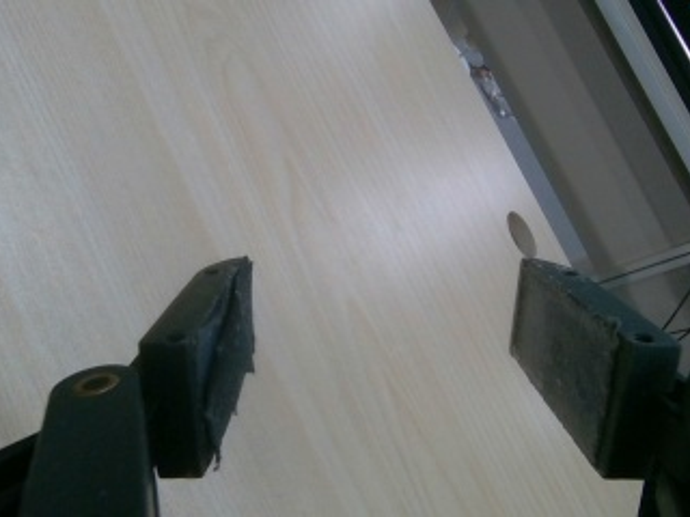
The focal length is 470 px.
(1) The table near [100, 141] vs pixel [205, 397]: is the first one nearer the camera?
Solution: No
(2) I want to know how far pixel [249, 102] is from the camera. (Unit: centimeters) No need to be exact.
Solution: That's 27 cm.
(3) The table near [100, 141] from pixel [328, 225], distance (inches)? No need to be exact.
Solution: It comes to 5 in.
